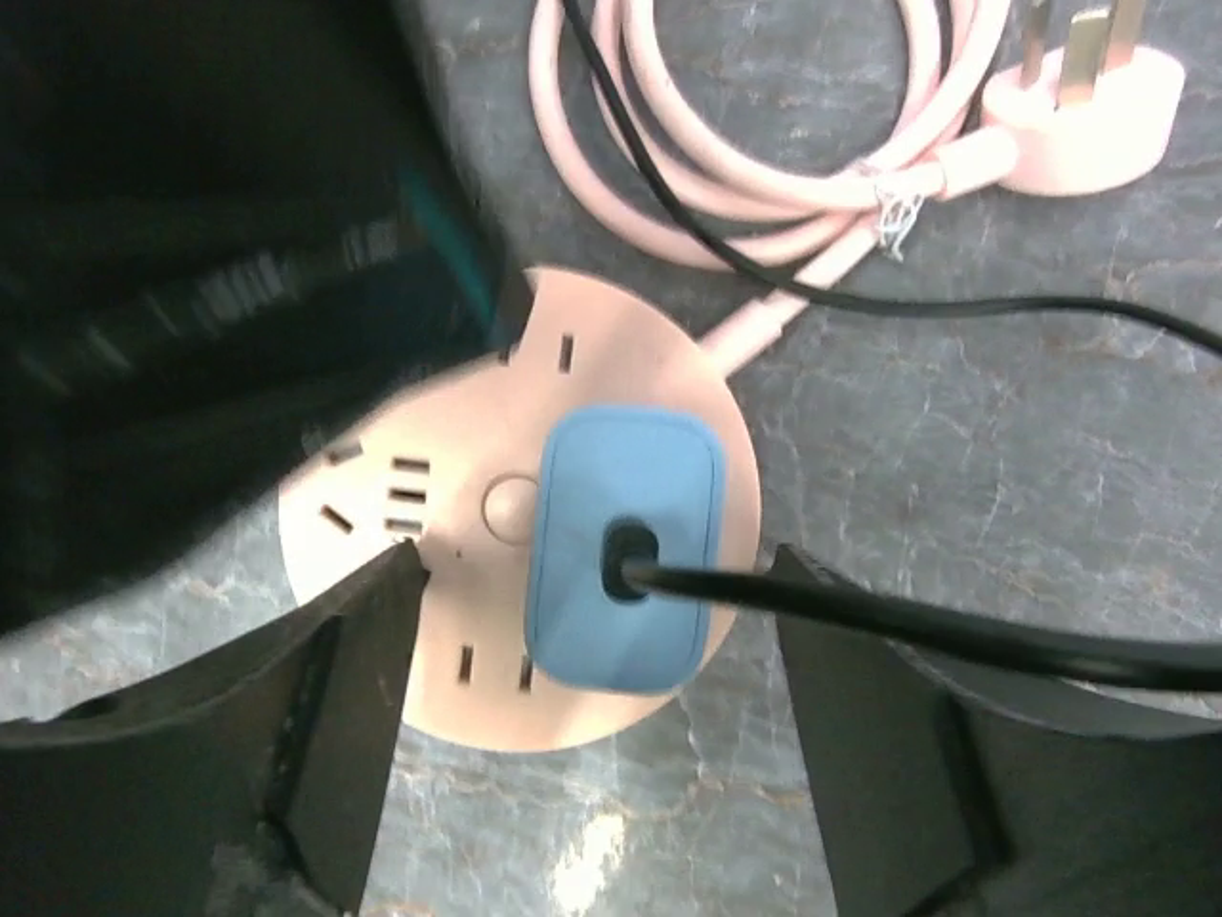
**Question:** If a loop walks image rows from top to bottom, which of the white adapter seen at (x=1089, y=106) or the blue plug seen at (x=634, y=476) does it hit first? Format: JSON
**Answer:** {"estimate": "the white adapter"}

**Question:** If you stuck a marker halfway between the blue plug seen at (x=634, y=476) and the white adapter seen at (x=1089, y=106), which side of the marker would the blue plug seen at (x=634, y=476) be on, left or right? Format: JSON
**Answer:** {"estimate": "left"}

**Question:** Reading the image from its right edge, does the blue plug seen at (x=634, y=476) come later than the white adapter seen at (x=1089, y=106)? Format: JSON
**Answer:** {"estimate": "yes"}

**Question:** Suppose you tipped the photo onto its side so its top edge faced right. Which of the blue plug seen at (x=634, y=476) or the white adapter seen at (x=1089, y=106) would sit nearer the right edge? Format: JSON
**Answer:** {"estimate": "the white adapter"}

